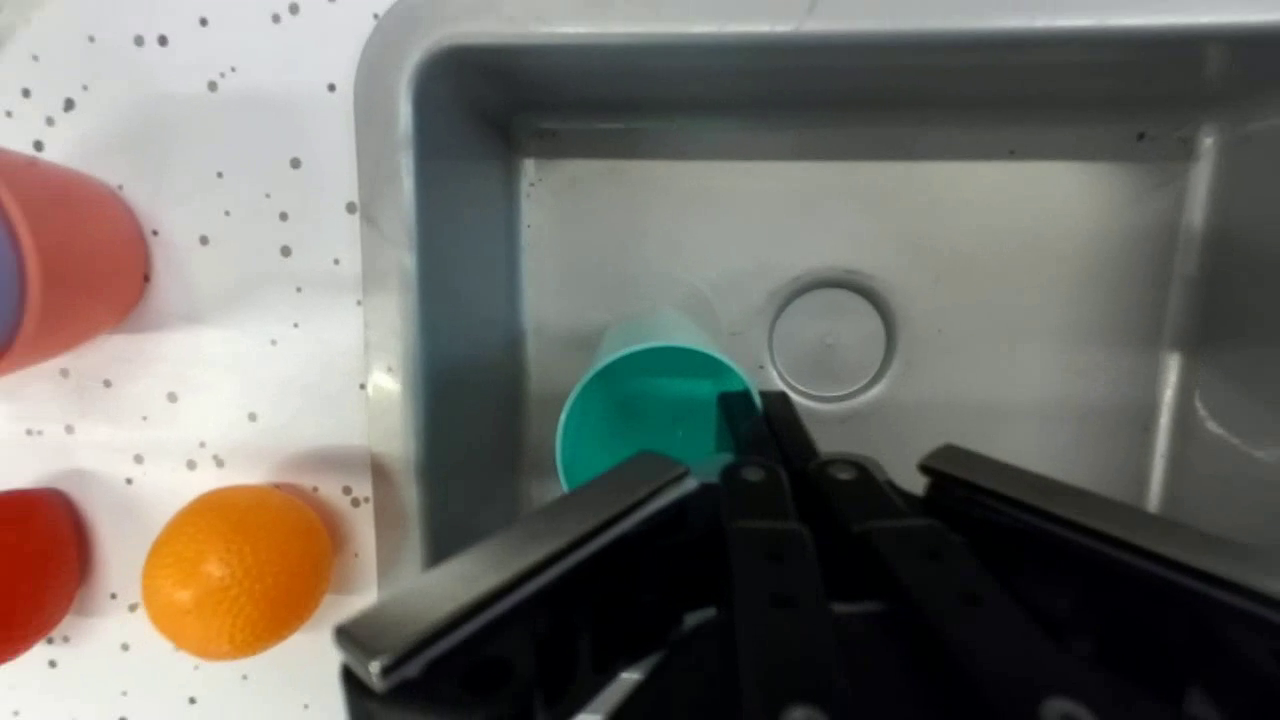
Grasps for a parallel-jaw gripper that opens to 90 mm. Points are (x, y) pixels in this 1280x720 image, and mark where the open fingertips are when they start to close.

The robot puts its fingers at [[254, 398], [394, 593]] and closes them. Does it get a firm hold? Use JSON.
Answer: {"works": false, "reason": "slips"}

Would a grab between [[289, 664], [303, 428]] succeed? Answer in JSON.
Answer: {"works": true}

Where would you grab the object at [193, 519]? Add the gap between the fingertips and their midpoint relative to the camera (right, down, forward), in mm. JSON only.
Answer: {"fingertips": [[202, 446], [345, 643]], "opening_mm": 65, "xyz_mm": [-97, 50, 195]}

